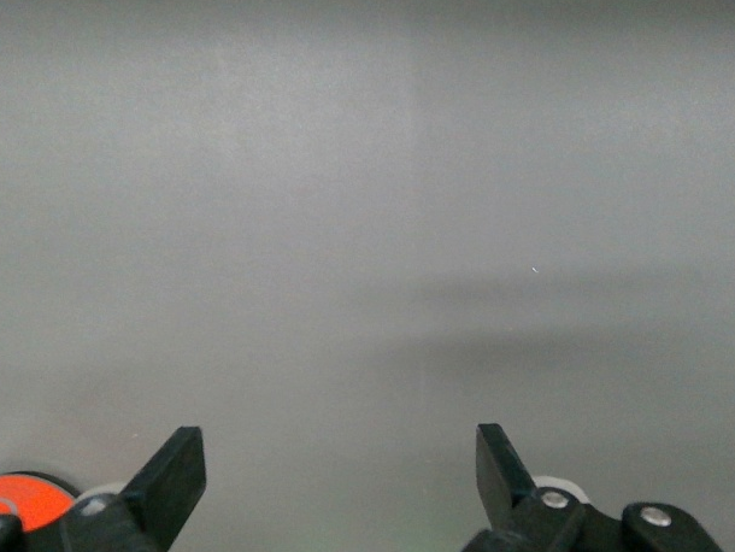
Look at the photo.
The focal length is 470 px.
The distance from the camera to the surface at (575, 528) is 9.7 cm.
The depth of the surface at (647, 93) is 50.9 cm.
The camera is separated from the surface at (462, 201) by 53.5 cm.
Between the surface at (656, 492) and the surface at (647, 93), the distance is 50.4 cm.
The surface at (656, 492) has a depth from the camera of 60.9 cm.
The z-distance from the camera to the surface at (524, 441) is 59.6 cm.
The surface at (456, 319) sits 56.4 cm from the camera.
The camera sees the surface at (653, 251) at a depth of 54.5 cm.
